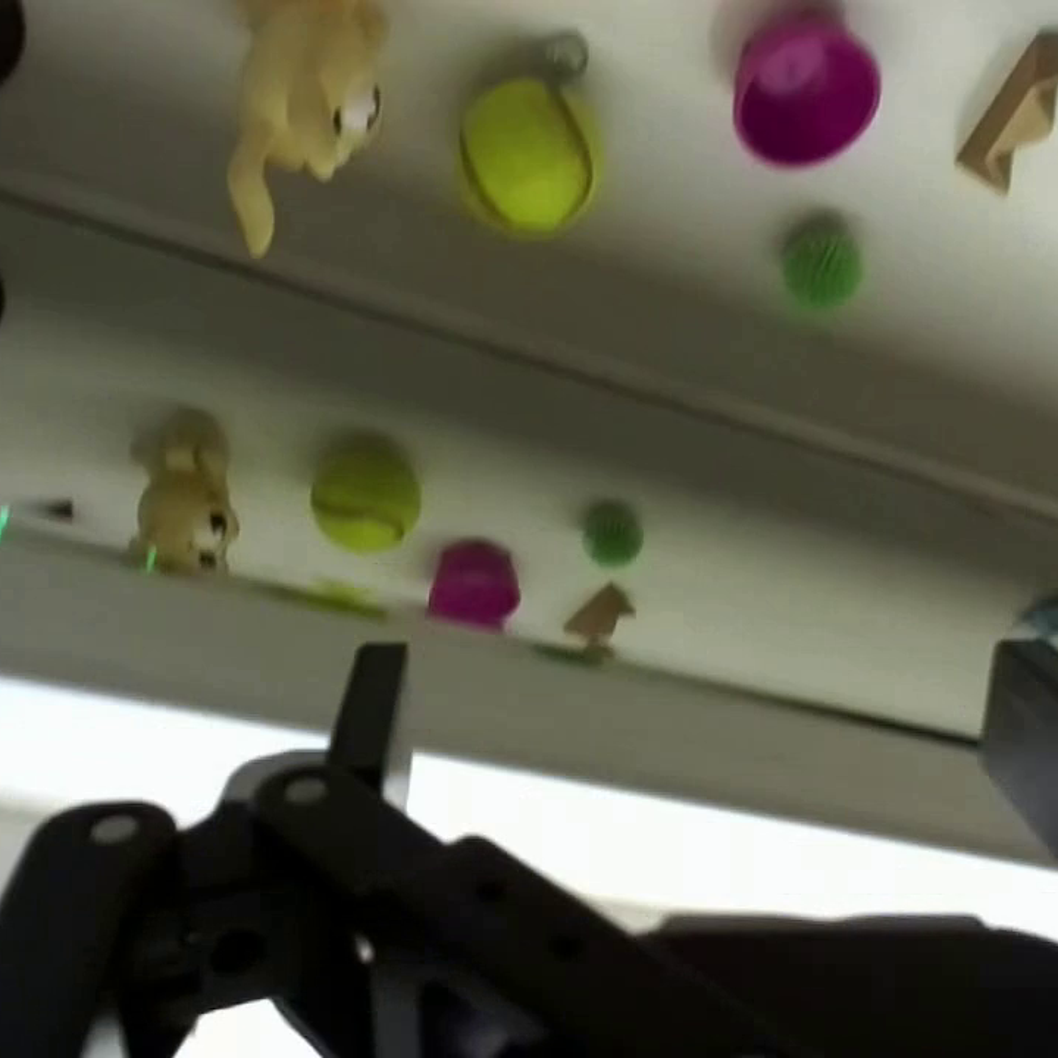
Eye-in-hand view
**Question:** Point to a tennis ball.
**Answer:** (528, 157)

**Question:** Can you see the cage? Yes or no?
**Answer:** no

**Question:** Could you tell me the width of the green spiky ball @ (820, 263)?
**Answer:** roughly 40 mm

